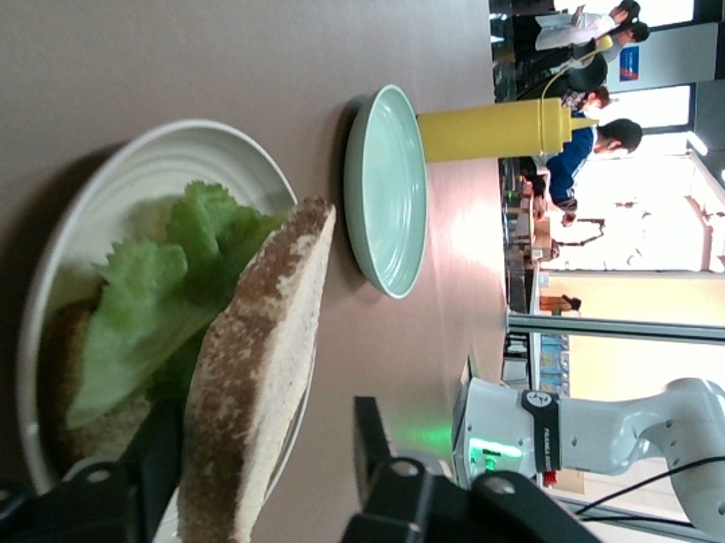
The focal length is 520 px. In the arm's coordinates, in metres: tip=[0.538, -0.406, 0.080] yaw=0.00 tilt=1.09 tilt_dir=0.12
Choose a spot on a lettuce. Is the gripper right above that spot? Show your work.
Lettuce: at (166, 290)
Going straight down, the gripper lands at: (269, 422)
Error right in the picture: about 0.006 m, ignoring height (the point only appears left of the landing spot because of the viewpoint)
Error up in the picture: about 0.040 m
Picture right, in the arm's axes = (cos(yaw), sin(yaw)) = (cos(0.00), sin(0.00)) = (1.000, 0.000)
Picture up, in the arm's axes = (-sin(yaw), cos(yaw)) = (0.000, 1.000)
Move = error right * picture right + error up * picture up = 0.006 * (1.000, 0.000) + 0.040 * (0.000, 1.000) = (0.006, 0.040) m
Target = tip + move = (0.538, -0.406) + (0.006, 0.040) = (0.544, -0.366) m
Distance to move = sqrt(0.006^2 + 0.040^2) = 0.040 m
Lined up (within 0.02 m)? 0.040 >= 0.02, so no
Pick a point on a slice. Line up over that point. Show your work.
Slice: at (252, 374)
Going straight down, the gripper lands at: (269, 422)
Error right in the picture: about -0.020 m
Error up in the picture: about 0.021 m
Picture right, in the arm's axes = (cos(yaw), sin(yaw)) = (cos(0.00), sin(0.00)) = (1.000, 0.000)
Picture up, in the arm's axes = (-sin(yaw), cos(yaw)) = (0.000, 1.000)
Move = error right * picture right + error up * picture up = -0.020 * (1.000, 0.000) + 0.021 * (0.000, 1.000) = (-0.020, 0.021) m
Target = tip + move = (0.538, -0.406) + (-0.020, 0.021) = (0.518, -0.385) m
Distance to move = sqrt((-0.020)^2 + 0.021^2) = 0.029 m
Lined up already (within 0.02 m)? 0.029 >= 0.02, so no
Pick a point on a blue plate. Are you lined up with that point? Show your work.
Blue plate: at (384, 170)
Going straight down, the gripper lands at: (269, 422)
Error right in the picture: about 0.365 m
Error up in the picture: about 0.125 m
Picture right, in the arm's axes = (cos(yaw), sin(yaw)) = (cos(0.00), sin(0.00)) = (1.000, 0.000)
Picture up, in the arm's axes = (-sin(yaw), cos(yaw)) = (0.000, 1.000)
Move = error right * picture right + error up * picture up = 0.365 * (1.000, 0.000) + 0.125 * (0.000, 1.000) = (0.365, 0.125) m
Target = tip + move = (0.538, -0.406) + (0.365, 0.125) = (0.903, -0.281) m
Distance to move = sqrt(0.365^2 + 0.125^2) = 0.386 m
Lined up (within 0.02 m)? 0.386 >= 0.02, so no
